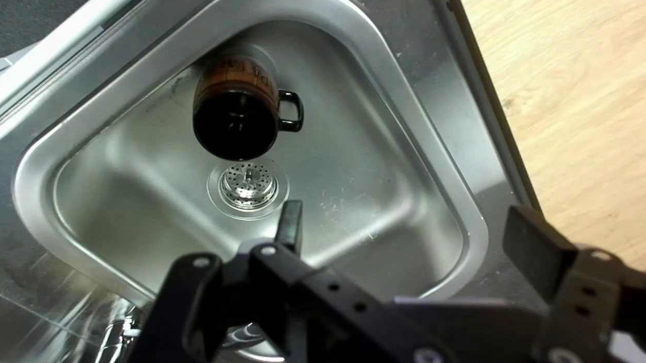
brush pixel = not in this picture
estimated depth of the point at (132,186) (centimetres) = 50
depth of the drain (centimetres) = 58
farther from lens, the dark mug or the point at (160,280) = point at (160,280)
